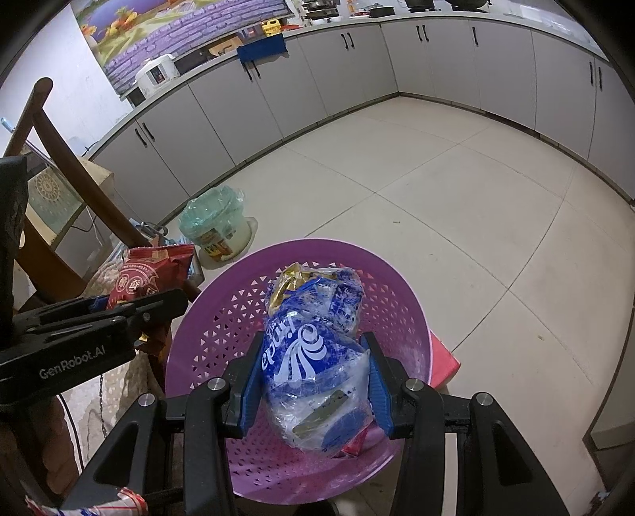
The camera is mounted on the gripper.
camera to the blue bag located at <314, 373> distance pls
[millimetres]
90 mm from the camera.
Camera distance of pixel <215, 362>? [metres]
It's about 0.229 m away.
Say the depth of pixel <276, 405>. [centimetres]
Roughly 8.8 cm.
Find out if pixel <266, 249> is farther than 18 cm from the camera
yes
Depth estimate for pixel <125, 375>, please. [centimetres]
Its depth is about 17.0 cm.
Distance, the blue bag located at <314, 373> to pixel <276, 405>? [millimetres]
It comes to 21 mm.
